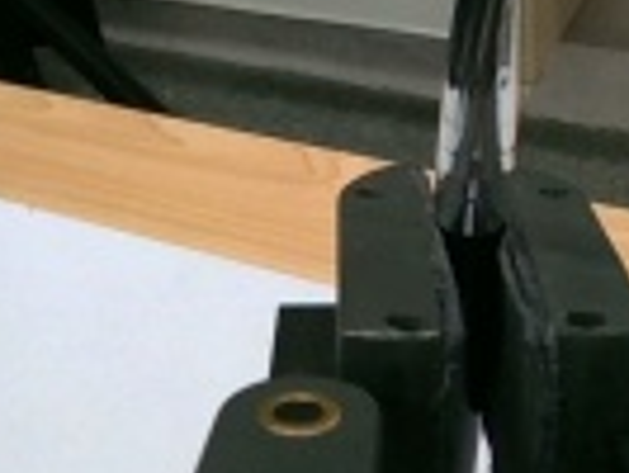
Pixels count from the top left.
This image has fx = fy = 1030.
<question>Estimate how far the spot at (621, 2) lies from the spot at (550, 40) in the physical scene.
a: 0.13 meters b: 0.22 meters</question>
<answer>b</answer>
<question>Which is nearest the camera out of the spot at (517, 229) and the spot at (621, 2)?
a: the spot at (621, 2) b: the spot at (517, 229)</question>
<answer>b</answer>
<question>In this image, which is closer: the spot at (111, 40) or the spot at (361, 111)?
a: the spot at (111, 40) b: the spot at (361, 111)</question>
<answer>b</answer>
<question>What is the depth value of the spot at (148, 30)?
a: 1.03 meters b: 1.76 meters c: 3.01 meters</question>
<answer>b</answer>
